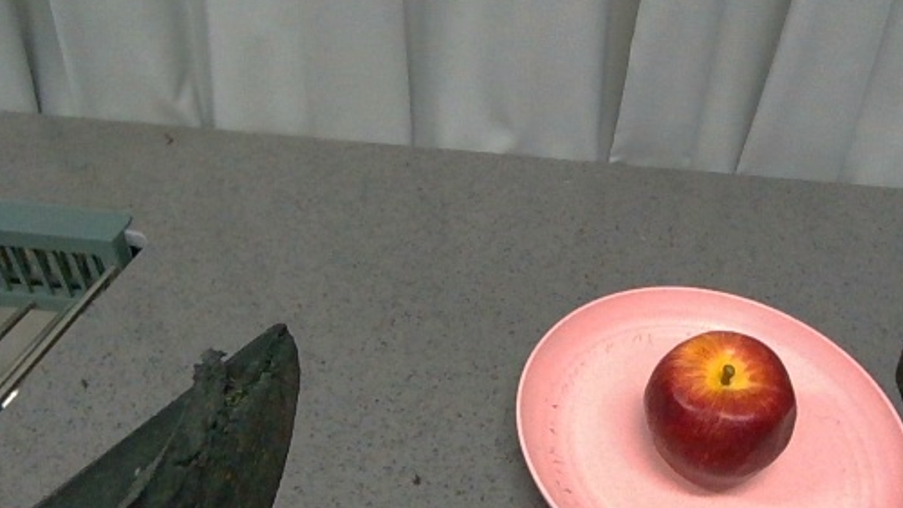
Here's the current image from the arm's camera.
Query: From the camera's view, if the gripper moved a little rightward, would the space between it and the apple get larger or smaller?
Result: Smaller
Query: During a right-to-left gripper sweep in the camera's view, is the apple reached after or before the gripper's present spot?
Result: Before
